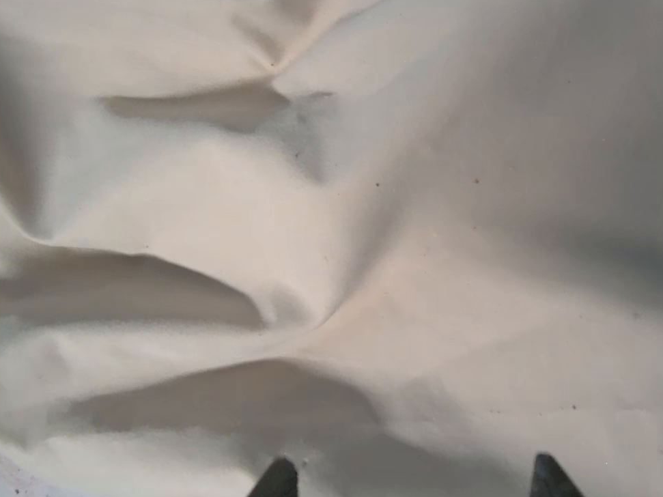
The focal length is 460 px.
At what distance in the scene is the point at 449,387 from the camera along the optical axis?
0.174 metres

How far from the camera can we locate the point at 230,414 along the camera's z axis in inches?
7.21

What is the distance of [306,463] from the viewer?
0.551 feet

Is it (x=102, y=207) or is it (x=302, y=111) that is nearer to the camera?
(x=302, y=111)

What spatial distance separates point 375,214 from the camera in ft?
0.514

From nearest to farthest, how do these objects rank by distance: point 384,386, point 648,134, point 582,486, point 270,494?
point 270,494, point 648,134, point 582,486, point 384,386

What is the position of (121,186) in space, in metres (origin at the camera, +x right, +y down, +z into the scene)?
(-0.076, -0.023, 0.186)

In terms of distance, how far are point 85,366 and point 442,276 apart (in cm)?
13.9

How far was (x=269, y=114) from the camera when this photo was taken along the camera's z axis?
165mm

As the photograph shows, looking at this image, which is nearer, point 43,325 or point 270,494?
point 270,494

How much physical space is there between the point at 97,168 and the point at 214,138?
0.056 meters

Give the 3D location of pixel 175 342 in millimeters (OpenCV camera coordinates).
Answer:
(-56, 32, 187)

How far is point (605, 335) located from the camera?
0.479 ft

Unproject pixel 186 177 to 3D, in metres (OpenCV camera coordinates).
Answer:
(-0.050, -0.024, 0.175)

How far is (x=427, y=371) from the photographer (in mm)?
177

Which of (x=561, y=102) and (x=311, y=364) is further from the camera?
(x=311, y=364)

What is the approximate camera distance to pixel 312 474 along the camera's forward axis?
16.6 cm

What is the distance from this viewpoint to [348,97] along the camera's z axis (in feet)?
0.514

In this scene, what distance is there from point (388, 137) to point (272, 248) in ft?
0.185

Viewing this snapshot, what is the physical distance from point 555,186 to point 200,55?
0.474 feet

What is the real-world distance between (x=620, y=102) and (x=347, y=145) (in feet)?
0.299

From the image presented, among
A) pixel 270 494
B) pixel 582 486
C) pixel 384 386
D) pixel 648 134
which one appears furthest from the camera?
pixel 384 386
